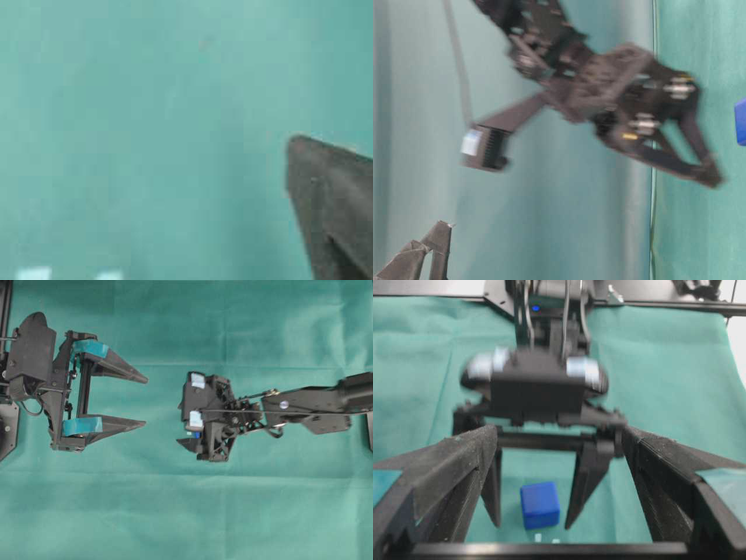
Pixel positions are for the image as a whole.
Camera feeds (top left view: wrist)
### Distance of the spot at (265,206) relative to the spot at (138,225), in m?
Approx. 0.035 metres.

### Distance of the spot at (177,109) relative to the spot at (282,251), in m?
Approx. 0.048 metres.

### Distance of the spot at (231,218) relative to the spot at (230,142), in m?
Approx. 0.021 metres.

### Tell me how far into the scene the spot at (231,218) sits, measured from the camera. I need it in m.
Approx. 0.254 metres.

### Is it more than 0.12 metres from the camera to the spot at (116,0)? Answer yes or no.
Yes.

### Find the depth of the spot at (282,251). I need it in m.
Approx. 0.254 metres.

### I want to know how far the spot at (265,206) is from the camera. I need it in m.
Approx. 0.255 metres.

